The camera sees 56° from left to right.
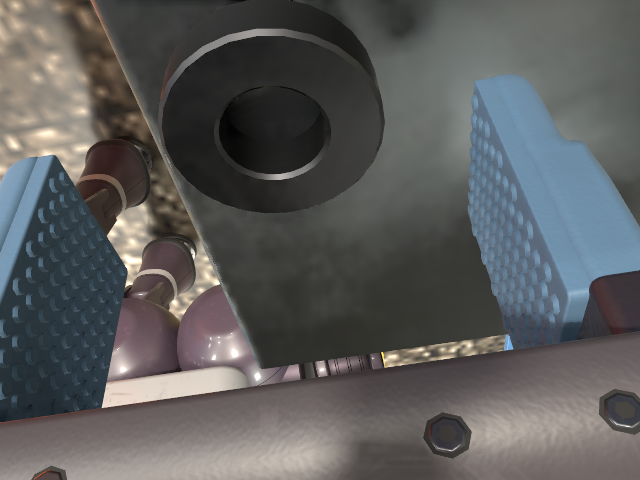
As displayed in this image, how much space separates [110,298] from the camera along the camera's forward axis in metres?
0.134

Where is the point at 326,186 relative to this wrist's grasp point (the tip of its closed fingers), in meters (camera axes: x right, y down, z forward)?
(0.011, -0.002, 0.020)

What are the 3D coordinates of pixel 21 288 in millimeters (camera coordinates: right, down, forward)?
(-50, 8, 99)

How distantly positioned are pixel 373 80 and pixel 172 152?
49 millimetres

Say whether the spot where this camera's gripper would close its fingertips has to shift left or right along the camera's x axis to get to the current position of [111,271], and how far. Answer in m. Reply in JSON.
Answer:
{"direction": "left", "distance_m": 0.038}

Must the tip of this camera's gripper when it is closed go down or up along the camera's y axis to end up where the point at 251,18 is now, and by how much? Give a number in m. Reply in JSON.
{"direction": "up", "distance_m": 0.034}

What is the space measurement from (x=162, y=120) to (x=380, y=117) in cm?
4.9

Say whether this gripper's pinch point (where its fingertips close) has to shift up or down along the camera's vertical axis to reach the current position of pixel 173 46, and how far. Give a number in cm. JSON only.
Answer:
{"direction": "up", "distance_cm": 3.2}

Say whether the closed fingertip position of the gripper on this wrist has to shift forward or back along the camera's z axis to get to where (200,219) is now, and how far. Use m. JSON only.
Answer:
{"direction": "forward", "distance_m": 0.047}

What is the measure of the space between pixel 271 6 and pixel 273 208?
50mm

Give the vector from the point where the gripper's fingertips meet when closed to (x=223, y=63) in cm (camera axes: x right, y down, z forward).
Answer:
(-1.1, -2.5, -0.7)

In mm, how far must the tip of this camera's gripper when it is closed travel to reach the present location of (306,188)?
21

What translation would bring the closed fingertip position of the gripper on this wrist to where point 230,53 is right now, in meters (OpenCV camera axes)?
(-0.009, -0.026, -0.009)

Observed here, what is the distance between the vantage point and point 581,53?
0.474 feet

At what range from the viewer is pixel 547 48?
14.3 cm

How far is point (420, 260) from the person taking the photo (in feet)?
0.649

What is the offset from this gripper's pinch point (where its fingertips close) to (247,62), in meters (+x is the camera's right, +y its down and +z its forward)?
(-0.006, -0.025, -0.007)

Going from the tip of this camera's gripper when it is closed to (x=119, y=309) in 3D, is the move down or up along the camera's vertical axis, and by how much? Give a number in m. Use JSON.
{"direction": "down", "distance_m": 0.028}

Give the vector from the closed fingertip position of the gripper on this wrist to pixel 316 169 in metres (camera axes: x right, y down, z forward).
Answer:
(0.008, -0.006, 0.016)

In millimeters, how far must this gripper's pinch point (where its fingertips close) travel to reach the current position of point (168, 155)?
30
